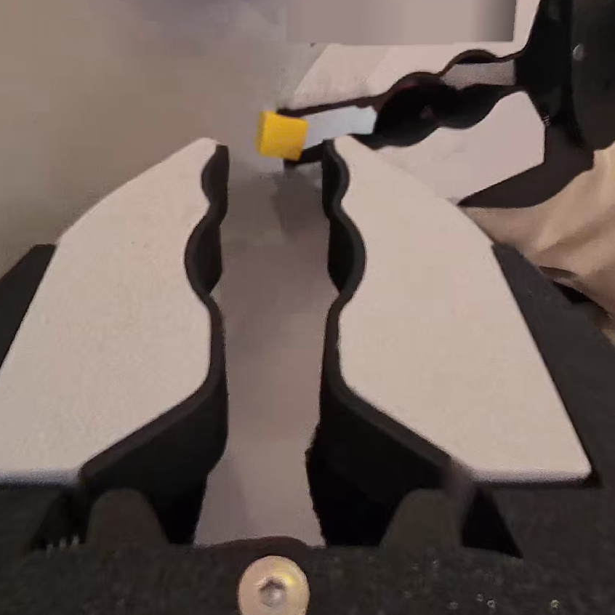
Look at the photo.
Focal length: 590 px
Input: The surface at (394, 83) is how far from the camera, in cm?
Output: about 13.9 cm
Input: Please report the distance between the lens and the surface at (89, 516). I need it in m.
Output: about 0.069 m
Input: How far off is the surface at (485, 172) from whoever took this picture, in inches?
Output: about 6.7 in
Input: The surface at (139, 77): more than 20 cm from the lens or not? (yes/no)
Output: yes
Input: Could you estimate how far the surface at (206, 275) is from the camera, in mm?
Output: about 104 mm
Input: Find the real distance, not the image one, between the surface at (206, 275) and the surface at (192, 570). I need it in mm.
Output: about 56 mm
